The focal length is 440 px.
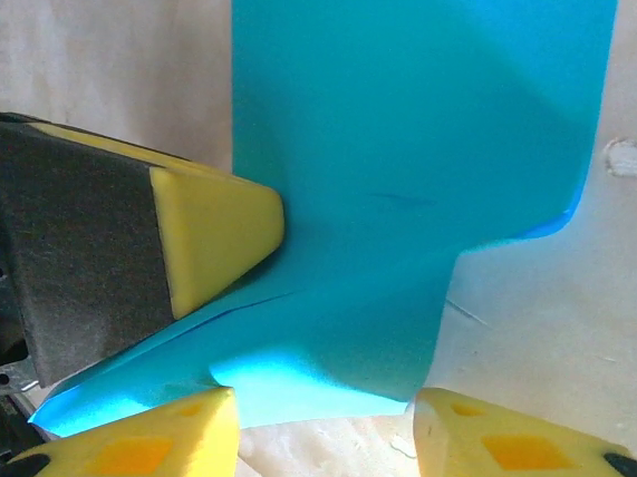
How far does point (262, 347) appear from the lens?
0.104m

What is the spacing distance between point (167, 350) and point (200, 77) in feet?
0.300

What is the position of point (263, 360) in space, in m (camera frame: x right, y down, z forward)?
(-0.013, 0.029, 0.104)

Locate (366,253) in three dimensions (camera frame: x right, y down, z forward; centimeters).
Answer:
(1.2, 0.4, 10.7)

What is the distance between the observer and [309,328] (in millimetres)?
106

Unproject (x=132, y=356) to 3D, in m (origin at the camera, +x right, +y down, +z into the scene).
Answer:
(-0.044, 0.028, 0.102)

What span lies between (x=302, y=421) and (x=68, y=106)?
188 mm

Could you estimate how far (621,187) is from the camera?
7.4 cm

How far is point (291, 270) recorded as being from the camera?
11.7 centimetres

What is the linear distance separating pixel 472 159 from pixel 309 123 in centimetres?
4.6

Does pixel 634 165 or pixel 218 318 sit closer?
pixel 634 165

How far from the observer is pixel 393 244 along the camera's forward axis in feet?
0.340

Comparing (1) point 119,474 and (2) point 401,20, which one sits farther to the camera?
(2) point 401,20

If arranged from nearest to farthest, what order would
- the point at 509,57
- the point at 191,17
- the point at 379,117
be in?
1. the point at 509,57
2. the point at 379,117
3. the point at 191,17

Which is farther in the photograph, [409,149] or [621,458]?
[409,149]

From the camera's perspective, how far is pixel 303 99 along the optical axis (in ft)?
0.389

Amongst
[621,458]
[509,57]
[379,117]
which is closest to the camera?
[621,458]

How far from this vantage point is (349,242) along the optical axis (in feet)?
0.366

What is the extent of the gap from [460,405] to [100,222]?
0.081 m

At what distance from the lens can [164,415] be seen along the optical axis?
7.7 cm

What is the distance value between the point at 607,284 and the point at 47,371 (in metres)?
0.117

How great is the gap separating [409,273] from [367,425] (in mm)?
45

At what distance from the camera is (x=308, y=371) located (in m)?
0.106
